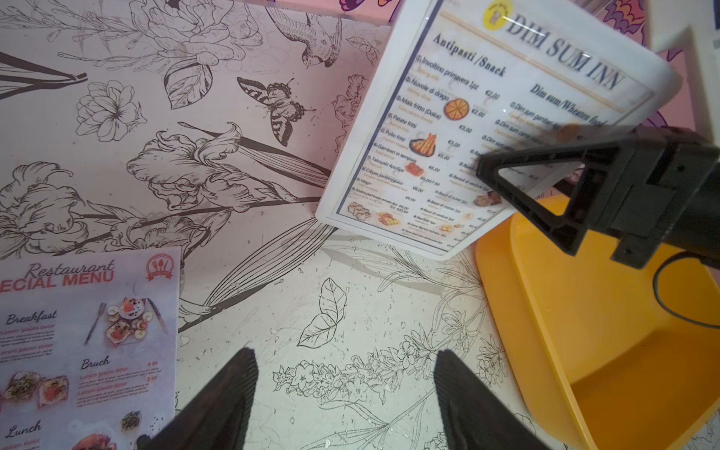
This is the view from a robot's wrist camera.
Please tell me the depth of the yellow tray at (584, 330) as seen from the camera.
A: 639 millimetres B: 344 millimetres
B
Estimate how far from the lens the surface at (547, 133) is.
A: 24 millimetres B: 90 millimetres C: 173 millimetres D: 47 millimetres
C
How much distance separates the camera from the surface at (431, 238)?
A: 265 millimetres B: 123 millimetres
A
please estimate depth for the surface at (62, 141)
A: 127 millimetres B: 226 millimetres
B
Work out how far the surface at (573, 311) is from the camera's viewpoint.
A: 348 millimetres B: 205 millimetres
A
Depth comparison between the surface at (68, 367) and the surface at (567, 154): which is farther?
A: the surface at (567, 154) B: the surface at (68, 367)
B
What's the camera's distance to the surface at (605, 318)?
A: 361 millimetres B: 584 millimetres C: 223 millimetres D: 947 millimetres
A
